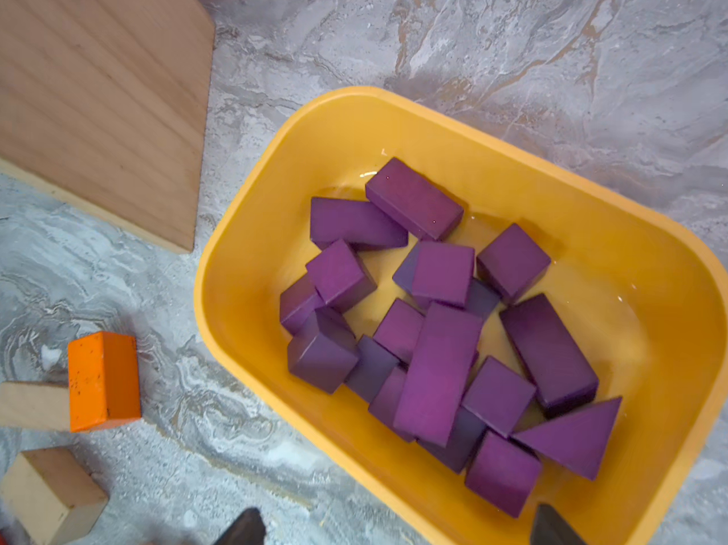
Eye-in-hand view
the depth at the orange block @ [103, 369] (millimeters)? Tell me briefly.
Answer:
About 262 mm.
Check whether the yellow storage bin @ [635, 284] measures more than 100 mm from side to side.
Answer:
yes
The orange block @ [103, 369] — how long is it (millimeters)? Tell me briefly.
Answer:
Around 62 mm, longest side.
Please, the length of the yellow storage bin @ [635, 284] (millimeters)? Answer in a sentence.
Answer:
I make the yellow storage bin @ [635, 284] about 245 mm.
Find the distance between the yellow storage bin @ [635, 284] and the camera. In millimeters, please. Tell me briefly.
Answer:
207 mm from the camera.
